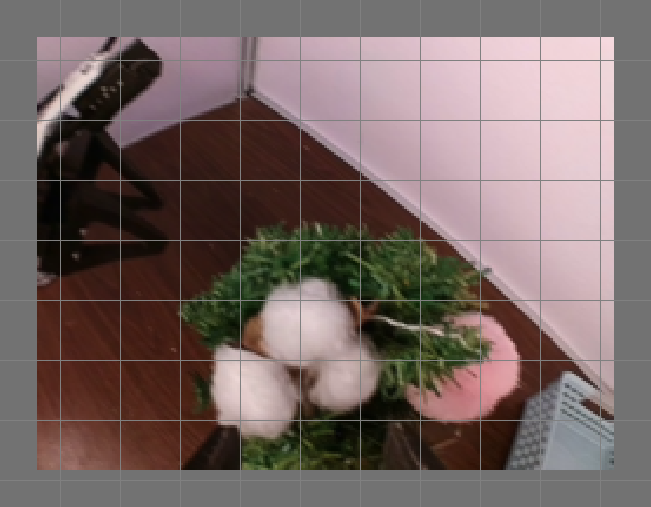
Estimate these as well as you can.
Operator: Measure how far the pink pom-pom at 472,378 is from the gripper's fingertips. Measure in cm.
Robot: ~8.9 cm
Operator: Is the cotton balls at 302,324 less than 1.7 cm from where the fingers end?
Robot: no
